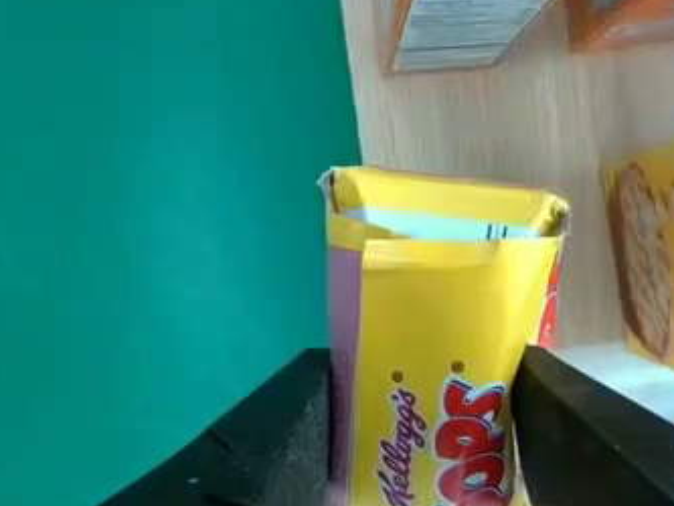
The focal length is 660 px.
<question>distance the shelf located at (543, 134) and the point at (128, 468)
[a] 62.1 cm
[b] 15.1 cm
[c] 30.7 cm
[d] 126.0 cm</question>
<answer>[c]</answer>
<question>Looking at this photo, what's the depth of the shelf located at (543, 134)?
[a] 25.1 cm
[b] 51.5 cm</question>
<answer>[a]</answer>
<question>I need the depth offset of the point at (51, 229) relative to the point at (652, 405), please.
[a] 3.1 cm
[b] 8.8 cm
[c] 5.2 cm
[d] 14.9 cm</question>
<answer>[d]</answer>
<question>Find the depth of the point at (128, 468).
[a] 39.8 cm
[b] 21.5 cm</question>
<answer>[a]</answer>
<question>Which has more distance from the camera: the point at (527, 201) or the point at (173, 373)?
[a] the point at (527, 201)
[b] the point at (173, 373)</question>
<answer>[b]</answer>
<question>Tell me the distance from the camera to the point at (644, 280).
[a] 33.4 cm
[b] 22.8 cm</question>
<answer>[b]</answer>
